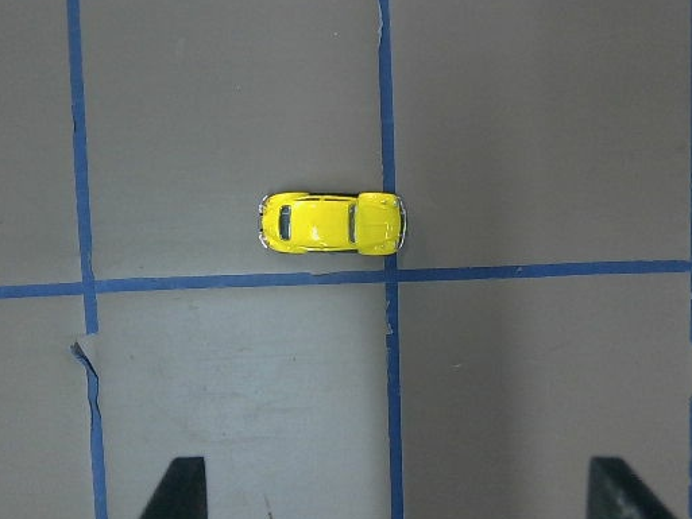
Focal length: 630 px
Q: Work out how far the surface at (x=530, y=15) is from the surface at (x=193, y=86).
A: About 0.266 metres apart.
Q: At what distance from the camera does the surface at (x=510, y=317) appear?
A: 0.498 metres, roughly.
Q: I want to know how far the surface at (x=61, y=41) is from the camera.
A: I'd estimate 0.480 metres.
Q: Tell me the distance from the viewpoint to the surface at (x=390, y=430).
A: About 0.506 metres from the camera.
Q: Guess how far the surface at (x=522, y=143) is from the lens.
A: 0.487 metres, roughly.
Q: Work out how far the surface at (x=510, y=317) is from the surface at (x=390, y=430).
A: 0.132 metres
Q: Check whether the distance from the camera to the surface at (x=193, y=86) exceeds 0.21 metres. Reply YES or NO.
A: YES
Q: Give me the range from the camera to the surface at (x=62, y=116).
A: Roughly 0.485 metres from the viewpoint.
